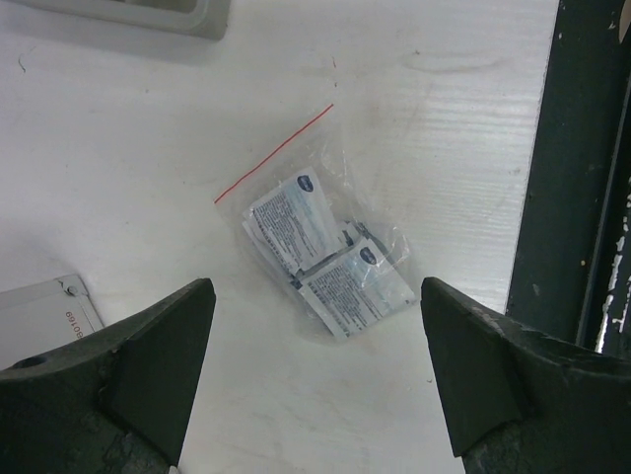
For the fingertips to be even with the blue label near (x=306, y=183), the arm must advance 7.6 cm.
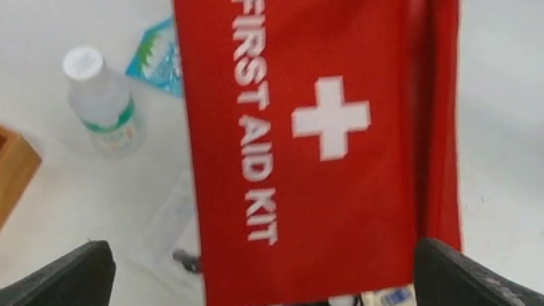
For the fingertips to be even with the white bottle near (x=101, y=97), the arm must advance 20.7 cm.
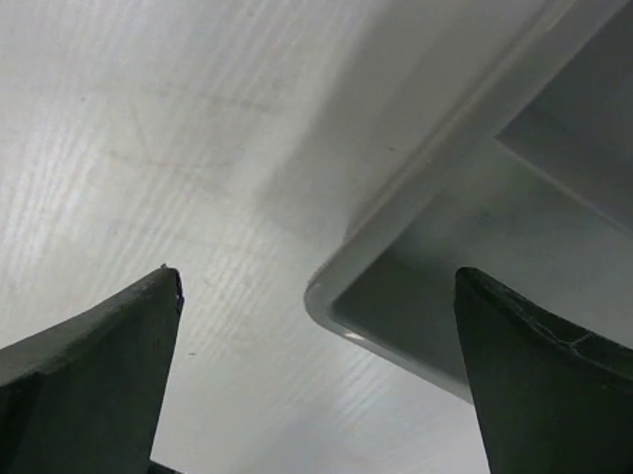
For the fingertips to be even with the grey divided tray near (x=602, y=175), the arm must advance 2.1 cm.
